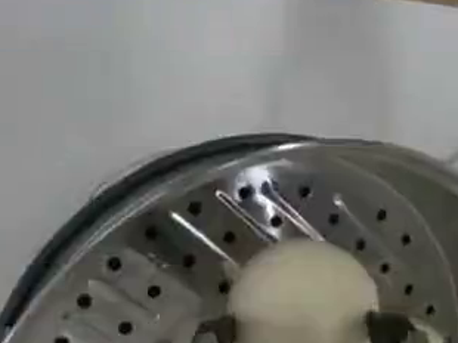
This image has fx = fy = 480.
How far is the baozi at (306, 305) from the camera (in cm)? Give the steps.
Real span ≈ 6.6 cm
Edge pixels: (228, 305), (378, 305)
Span in pixels = 378 - 228 = 150 px
Depth = focal length × real span / span in pixels = 480 × 6.6 / 150 = 21.1 cm
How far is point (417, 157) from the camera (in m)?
0.20
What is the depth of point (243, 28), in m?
0.39
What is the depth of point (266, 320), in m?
0.20
